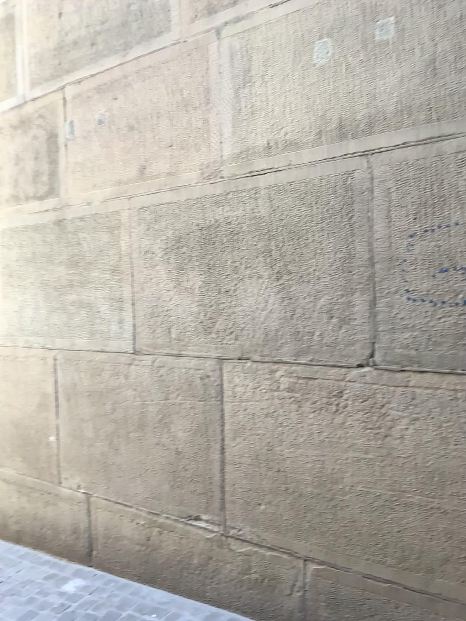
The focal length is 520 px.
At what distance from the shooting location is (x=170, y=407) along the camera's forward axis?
112 inches

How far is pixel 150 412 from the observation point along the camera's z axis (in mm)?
2930

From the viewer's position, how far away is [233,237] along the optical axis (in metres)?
2.57

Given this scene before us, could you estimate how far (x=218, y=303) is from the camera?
8.66 feet

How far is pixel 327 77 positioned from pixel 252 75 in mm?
401

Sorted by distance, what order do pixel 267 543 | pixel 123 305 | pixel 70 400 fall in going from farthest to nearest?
pixel 70 400
pixel 123 305
pixel 267 543

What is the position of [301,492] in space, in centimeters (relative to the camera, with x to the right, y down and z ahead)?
(31, 85, 240)

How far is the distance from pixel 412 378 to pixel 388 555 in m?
0.76

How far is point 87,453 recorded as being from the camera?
129 inches

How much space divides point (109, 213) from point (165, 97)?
2.41 ft

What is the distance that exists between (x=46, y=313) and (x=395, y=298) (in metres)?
2.31

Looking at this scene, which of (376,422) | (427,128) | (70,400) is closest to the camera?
(427,128)

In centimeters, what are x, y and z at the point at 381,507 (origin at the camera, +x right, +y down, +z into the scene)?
(62, 84, 218)

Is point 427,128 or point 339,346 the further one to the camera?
point 339,346

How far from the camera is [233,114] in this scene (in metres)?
2.54

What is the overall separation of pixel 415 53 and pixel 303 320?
3.85 feet

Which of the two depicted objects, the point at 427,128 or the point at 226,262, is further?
the point at 226,262

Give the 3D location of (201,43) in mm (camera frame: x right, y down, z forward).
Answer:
(-166, -1351, 2641)

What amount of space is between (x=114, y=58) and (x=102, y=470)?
246cm

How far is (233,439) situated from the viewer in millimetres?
2613

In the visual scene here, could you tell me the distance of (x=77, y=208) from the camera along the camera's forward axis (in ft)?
10.5

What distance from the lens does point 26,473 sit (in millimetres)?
3629

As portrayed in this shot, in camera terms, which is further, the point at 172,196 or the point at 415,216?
the point at 172,196
